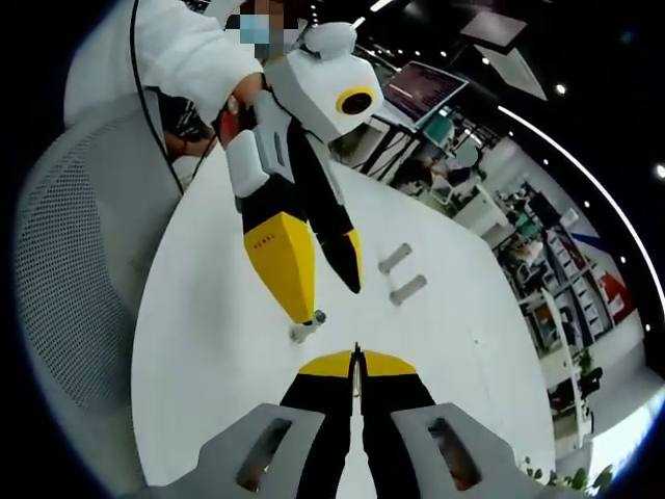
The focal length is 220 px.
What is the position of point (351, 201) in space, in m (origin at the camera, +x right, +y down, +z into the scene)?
(0.007, -0.113, 0.467)

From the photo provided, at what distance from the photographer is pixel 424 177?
2246 mm

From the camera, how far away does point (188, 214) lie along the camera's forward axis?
9.22 inches

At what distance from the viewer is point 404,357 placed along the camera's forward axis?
289 millimetres

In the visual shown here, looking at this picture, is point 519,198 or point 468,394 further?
point 519,198

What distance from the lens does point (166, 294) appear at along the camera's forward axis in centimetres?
16.8

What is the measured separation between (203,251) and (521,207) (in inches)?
184.06

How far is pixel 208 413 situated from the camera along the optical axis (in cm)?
12.7

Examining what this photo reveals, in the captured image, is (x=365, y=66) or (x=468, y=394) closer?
(x=365, y=66)

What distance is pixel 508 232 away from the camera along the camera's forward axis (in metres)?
3.346

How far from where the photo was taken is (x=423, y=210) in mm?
684

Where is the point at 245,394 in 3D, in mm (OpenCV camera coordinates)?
(-98, 134, 160)

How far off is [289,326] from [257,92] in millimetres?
226

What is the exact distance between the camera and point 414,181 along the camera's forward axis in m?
2.310

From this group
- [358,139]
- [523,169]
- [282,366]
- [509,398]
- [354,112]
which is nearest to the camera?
[354,112]

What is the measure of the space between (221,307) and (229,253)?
73mm

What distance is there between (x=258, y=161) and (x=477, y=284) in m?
0.686

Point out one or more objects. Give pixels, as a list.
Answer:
- thin cotter pin [357, 364]
